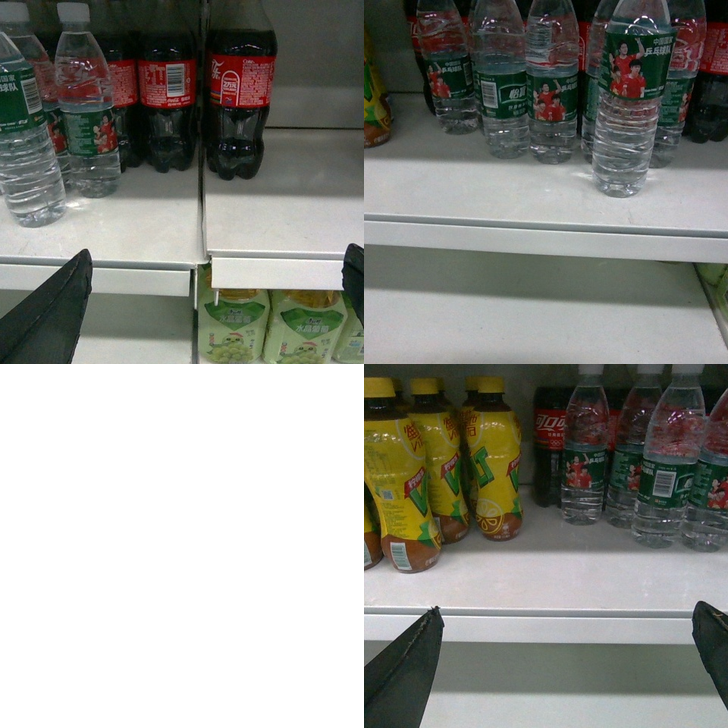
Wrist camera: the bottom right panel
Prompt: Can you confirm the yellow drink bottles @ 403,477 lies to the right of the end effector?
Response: Nope

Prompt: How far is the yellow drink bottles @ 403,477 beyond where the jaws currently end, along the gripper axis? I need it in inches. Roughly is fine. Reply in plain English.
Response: Moving straight along its axis, the tool tip reaches the level of the yellow drink bottles @ 403,477 after 9 in.

